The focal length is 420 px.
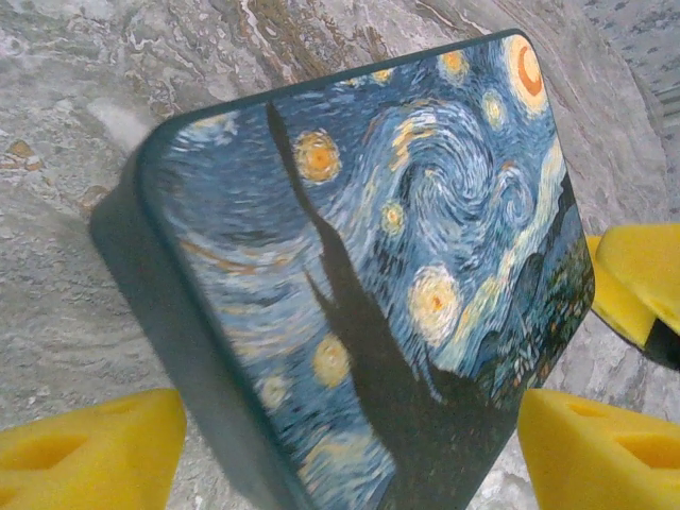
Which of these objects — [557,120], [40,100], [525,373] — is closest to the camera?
[40,100]

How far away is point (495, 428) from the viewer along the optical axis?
13.5 centimetres

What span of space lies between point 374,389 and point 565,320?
111 mm

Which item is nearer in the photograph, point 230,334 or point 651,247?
point 230,334

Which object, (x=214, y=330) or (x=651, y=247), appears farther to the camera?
(x=651, y=247)

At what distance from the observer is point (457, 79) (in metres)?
0.135

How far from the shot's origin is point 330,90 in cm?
10.1

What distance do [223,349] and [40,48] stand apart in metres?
0.117

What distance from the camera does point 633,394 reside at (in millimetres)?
433

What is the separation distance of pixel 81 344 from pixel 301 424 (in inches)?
3.25

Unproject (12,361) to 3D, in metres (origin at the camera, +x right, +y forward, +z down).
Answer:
(-0.095, 0.117, 0.030)

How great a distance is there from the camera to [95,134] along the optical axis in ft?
0.442

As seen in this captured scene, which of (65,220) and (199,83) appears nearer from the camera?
(65,220)

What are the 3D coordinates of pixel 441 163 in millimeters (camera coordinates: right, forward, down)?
(29, 127, -28)

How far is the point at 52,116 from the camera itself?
0.128 metres

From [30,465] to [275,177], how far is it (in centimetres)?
6.5

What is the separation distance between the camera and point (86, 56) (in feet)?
0.441

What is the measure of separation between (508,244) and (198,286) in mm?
111

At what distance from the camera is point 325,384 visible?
0.309ft

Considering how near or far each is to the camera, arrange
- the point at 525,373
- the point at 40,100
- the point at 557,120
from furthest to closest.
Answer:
the point at 557,120 > the point at 525,373 > the point at 40,100

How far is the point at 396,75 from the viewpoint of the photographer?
0.117 m

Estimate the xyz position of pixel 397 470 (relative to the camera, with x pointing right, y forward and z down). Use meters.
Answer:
(0.014, 0.106, 0.055)

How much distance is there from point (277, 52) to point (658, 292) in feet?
0.582
